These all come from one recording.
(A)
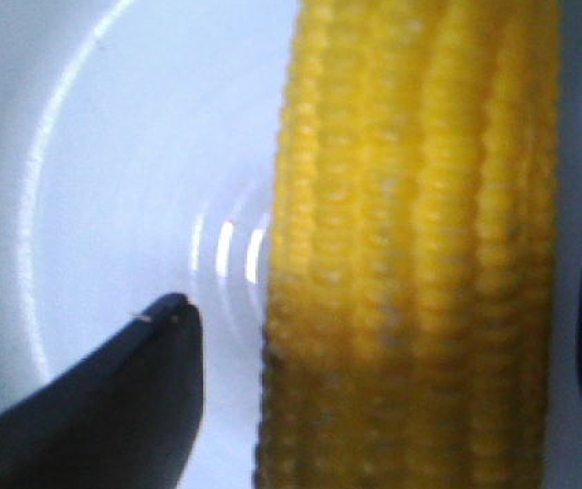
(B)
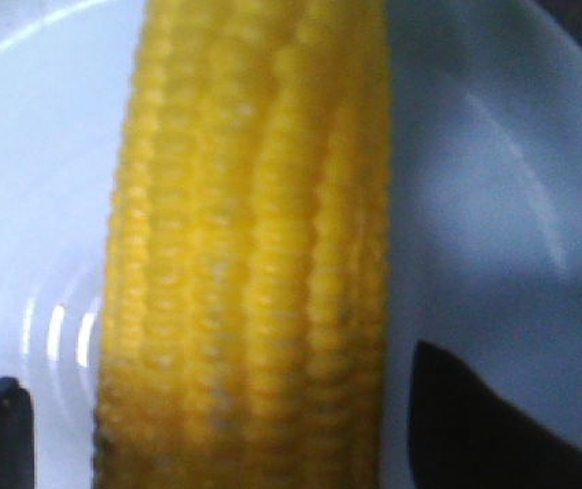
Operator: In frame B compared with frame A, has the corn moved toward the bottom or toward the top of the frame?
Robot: toward the bottom
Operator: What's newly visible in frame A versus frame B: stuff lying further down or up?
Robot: down
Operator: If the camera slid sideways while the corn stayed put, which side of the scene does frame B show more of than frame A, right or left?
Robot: right
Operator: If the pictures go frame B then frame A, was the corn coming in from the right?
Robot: no
